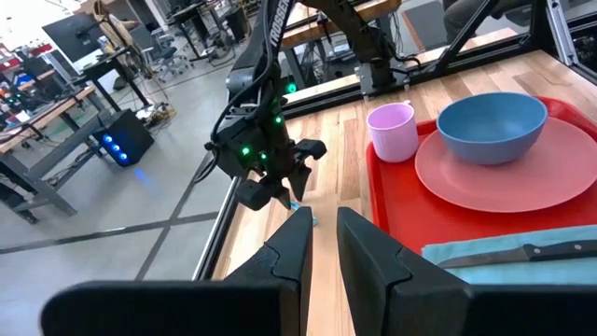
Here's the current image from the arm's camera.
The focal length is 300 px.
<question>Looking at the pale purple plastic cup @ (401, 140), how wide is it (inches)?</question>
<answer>3.2 in.</answer>
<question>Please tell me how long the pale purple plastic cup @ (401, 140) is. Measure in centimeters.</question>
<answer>11.4 cm.</answer>
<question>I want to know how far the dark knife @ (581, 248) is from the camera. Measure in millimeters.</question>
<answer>352 mm.</answer>
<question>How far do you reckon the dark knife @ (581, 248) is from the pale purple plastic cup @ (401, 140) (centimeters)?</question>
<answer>28.8 cm.</answer>
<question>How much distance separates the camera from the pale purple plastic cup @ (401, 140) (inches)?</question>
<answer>21.7 in.</answer>
